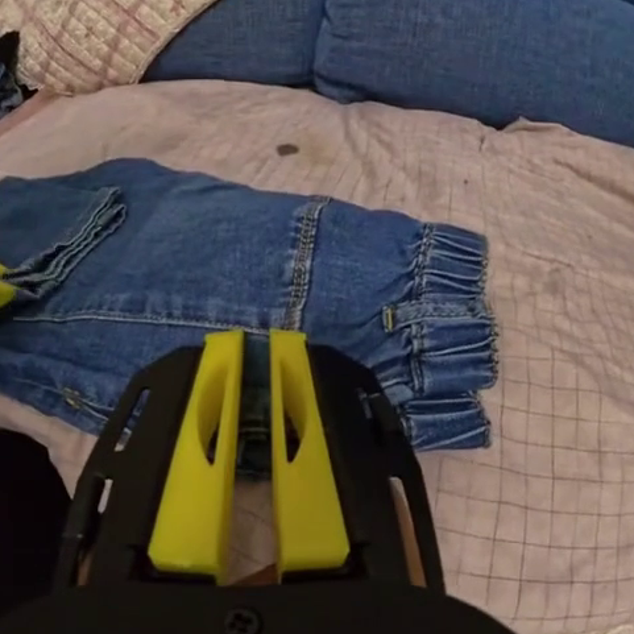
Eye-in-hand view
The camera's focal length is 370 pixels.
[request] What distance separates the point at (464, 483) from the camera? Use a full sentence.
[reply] The depth of the point at (464, 483) is 28.0 centimeters.
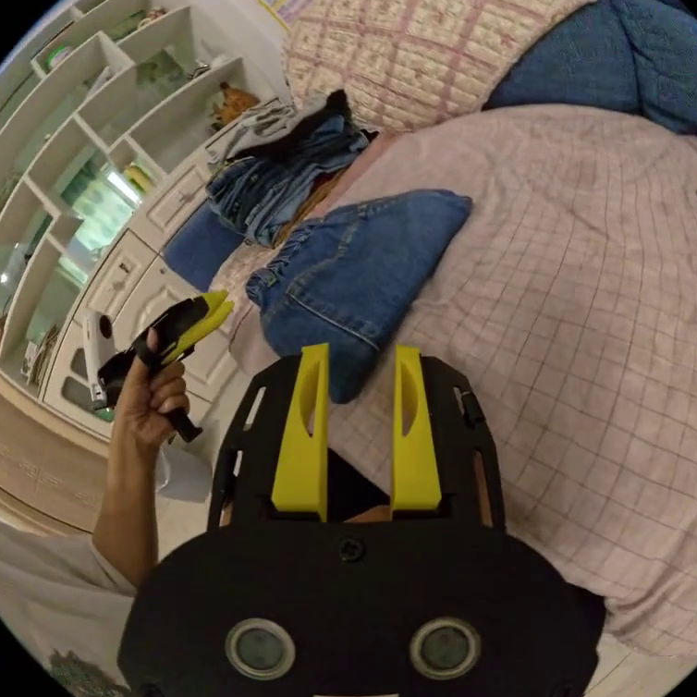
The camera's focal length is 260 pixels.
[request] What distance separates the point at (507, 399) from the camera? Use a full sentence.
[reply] The depth of the point at (507, 399) is 21.6 centimeters.
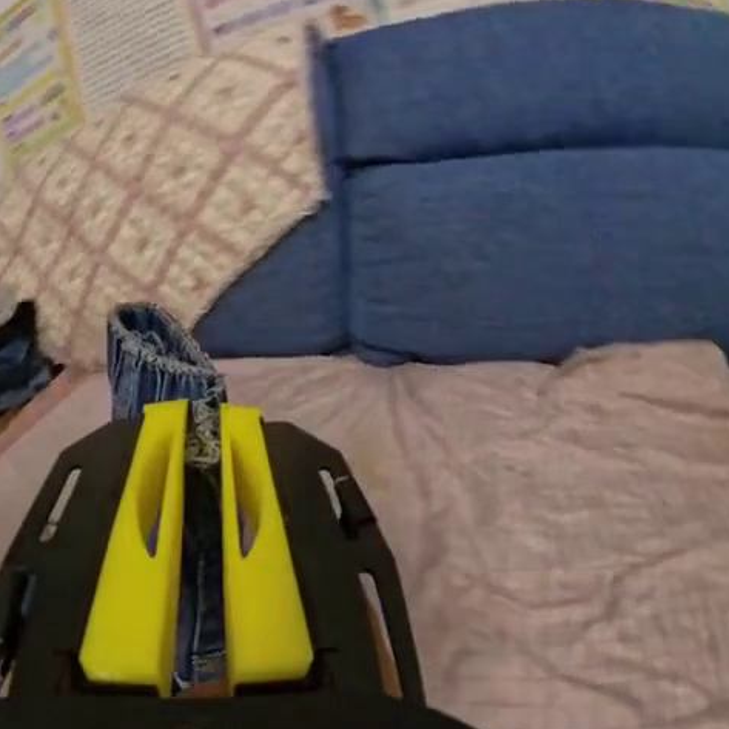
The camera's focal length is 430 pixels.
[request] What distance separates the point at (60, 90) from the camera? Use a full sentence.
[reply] The depth of the point at (60, 90) is 159.6 centimeters.
